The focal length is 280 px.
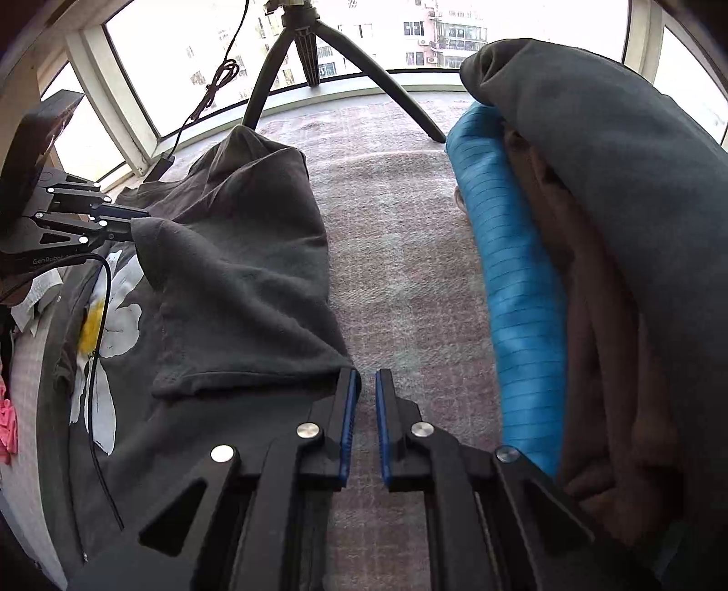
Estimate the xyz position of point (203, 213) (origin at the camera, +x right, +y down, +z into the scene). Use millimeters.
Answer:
(-124, -70, 183)

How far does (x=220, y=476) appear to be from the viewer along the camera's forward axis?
0.050m

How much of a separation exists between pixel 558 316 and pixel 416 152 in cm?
19.4

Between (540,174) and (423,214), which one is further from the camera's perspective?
(423,214)

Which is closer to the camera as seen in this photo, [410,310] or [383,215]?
[410,310]

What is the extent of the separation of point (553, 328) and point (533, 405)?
2.9cm

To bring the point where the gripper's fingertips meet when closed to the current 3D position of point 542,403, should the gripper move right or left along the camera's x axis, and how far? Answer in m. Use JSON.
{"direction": "right", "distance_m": 0.060}

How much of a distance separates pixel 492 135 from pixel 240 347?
0.179 meters

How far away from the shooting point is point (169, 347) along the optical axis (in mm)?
143

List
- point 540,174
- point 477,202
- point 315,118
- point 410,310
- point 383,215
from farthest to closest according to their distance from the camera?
point 315,118, point 383,215, point 410,310, point 477,202, point 540,174

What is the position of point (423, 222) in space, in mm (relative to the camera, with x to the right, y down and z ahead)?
(40, -56, 183)

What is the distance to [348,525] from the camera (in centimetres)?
10.4

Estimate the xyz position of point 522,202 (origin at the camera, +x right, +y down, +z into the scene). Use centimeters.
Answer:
(7.1, -4.6, 10.5)

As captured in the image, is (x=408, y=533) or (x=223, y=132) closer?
(x=408, y=533)

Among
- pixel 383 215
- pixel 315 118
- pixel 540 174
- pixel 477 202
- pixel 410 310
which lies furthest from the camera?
pixel 315 118

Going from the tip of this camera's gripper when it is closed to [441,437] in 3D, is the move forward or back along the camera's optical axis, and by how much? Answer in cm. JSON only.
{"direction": "back", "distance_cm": 6.0}

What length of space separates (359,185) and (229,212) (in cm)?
10.3

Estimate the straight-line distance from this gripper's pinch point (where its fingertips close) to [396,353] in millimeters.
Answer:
24

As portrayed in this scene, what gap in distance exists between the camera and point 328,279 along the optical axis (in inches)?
6.56

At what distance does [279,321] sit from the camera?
13.8 centimetres

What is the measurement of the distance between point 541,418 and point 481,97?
14.0cm

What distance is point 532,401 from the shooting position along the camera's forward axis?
0.080m

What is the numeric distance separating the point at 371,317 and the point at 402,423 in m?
0.081

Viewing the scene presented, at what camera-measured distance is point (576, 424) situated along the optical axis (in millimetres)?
63

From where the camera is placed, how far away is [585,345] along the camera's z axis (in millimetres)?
67

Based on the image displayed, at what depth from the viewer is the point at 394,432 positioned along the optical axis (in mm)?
76

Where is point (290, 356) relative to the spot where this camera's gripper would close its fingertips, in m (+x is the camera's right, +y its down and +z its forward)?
(-0.038, -0.011, 0.004)
